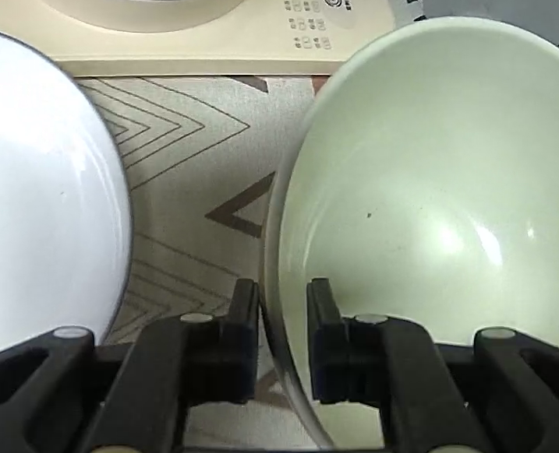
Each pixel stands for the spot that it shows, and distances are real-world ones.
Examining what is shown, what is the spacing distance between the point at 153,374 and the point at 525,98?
0.520 feet

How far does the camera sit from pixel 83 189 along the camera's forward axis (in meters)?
0.230

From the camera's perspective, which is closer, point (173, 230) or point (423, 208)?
point (423, 208)

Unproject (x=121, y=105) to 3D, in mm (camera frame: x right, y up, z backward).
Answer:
(-73, 55, -256)

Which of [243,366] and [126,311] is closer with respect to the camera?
[243,366]

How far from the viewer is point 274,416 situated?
243 mm

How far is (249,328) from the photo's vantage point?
0.110 m

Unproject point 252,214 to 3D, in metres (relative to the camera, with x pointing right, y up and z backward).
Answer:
(-0.012, 0.006, -0.267)

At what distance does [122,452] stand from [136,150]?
20.3 cm

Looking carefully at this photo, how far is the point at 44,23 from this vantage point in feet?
0.756

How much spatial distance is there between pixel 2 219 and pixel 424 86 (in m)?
0.176

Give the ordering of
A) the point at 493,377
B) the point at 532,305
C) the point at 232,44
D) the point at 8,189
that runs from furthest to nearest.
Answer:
the point at 232,44, the point at 8,189, the point at 532,305, the point at 493,377

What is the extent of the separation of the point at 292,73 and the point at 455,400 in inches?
9.08

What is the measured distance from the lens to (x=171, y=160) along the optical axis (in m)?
0.259

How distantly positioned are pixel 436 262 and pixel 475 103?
0.062 meters

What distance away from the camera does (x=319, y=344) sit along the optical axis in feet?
0.365

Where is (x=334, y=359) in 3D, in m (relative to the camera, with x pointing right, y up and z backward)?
(0.010, -0.025, -0.108)

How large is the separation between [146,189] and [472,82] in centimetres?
14.4

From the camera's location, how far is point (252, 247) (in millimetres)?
262

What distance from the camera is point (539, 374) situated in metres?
0.088

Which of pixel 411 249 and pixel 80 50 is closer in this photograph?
pixel 411 249

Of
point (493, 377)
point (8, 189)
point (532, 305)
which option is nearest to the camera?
point (493, 377)

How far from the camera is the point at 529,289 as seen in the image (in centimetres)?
20.9
